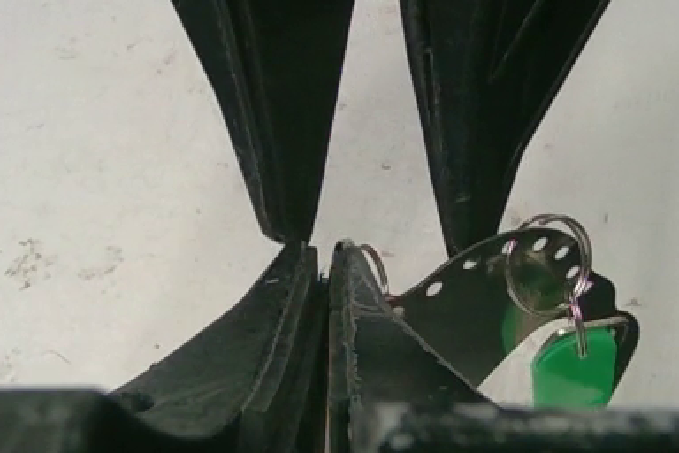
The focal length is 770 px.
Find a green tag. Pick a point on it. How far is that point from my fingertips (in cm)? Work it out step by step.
Where the fingertips would meet: at (326, 259), depth: about 14.9 cm
Green tag: at (573, 379), depth: about 18.1 cm
Ahead = object depth - fingertip depth = 18.1 - 14.9 = 3.2 cm
Right of the fingertips: about 5.8 cm
Down from the fingertips: about 3.2 cm
Straight-line distance = sqrt(ahead^2 + right^2 + down^2) = sqrt(3.2^2 + 5.8^2 + 3.2^2) = 7.4 cm
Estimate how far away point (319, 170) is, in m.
0.201
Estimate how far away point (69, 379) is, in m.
0.360
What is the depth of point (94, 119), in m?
0.509
